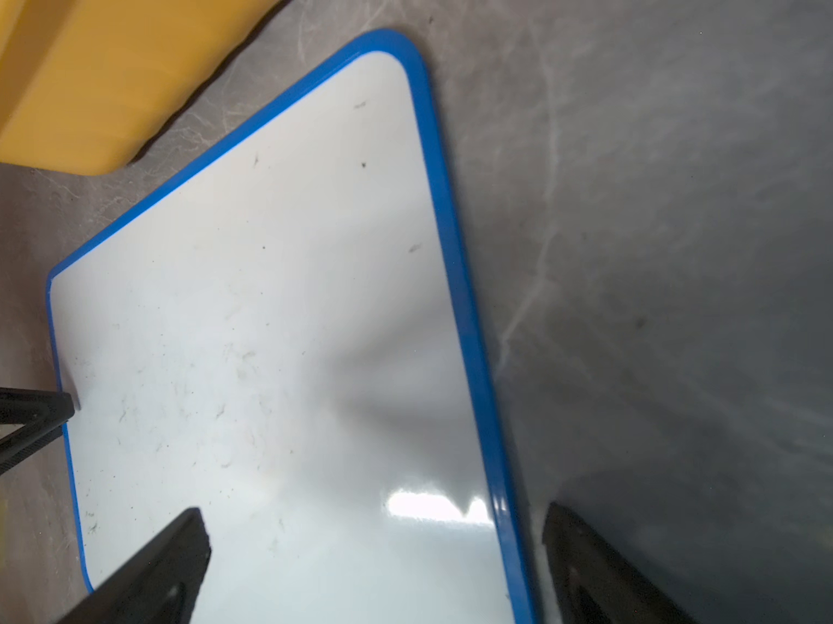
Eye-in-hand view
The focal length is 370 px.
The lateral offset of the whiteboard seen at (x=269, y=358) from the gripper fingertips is 46 millimetres left.
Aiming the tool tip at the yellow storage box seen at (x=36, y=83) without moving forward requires 123 millimetres left and 100 millimetres up.
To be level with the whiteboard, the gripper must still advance 67 millimetres.
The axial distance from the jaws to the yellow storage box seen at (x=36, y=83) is 89 millimetres.
